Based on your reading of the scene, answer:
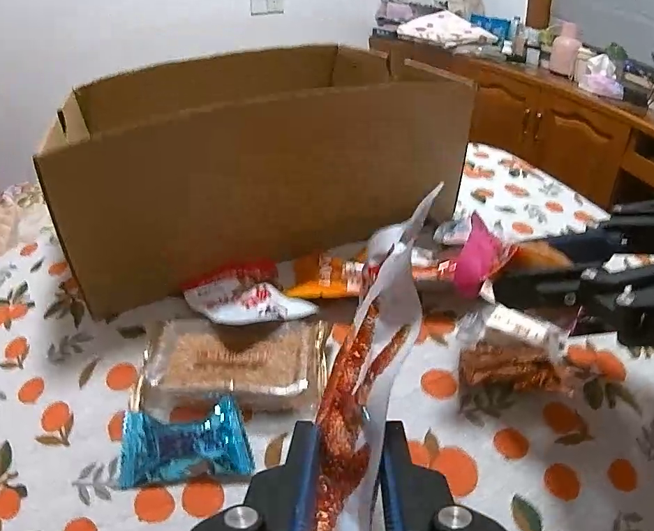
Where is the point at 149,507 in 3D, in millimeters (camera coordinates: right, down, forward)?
(-83, 106, 160)

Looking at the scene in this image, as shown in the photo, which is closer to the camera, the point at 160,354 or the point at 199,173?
the point at 160,354

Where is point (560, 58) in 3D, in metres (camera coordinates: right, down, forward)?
(0.925, -0.887, 1.431)

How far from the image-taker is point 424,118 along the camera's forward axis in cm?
29.1

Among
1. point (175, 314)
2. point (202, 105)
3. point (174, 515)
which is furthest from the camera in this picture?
point (202, 105)

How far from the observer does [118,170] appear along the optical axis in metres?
0.216

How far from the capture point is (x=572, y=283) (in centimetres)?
16.1

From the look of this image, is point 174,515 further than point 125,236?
No

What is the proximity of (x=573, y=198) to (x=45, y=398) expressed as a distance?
0.509 metres

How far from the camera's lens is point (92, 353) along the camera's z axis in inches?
9.36

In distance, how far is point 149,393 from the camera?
19.4cm

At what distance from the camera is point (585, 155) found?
4.065 ft

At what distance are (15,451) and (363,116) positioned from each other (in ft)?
0.960

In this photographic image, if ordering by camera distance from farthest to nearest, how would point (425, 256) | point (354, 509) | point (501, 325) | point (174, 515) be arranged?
point (425, 256) > point (501, 325) > point (174, 515) > point (354, 509)

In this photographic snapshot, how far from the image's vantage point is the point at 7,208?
89.7cm

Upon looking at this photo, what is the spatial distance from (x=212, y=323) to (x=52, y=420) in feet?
0.368

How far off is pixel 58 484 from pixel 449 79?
1.248ft

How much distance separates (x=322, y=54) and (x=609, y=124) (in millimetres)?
1136

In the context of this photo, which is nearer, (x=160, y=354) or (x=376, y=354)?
(x=376, y=354)

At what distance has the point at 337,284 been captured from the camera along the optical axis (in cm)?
26.7

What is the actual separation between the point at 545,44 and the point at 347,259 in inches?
72.14

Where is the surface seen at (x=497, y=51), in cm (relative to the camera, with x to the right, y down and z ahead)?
(71.8, -96.3, 161.6)

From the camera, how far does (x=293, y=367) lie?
0.207m
